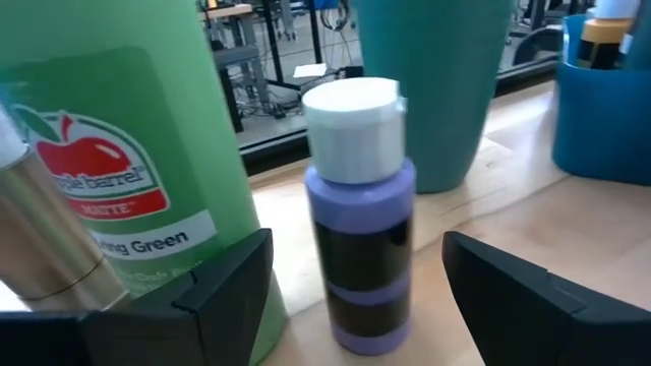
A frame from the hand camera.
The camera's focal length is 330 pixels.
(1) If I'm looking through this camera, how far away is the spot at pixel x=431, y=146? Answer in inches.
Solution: 7.3 in
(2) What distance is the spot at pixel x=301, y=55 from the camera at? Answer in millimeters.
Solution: 3991 mm
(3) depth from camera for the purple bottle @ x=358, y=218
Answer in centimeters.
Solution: 9.2 cm
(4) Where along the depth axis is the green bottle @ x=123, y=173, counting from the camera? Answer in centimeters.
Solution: 7.5 cm
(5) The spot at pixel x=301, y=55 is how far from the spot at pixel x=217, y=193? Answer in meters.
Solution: 4.220 m
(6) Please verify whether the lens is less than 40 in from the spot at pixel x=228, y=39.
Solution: No
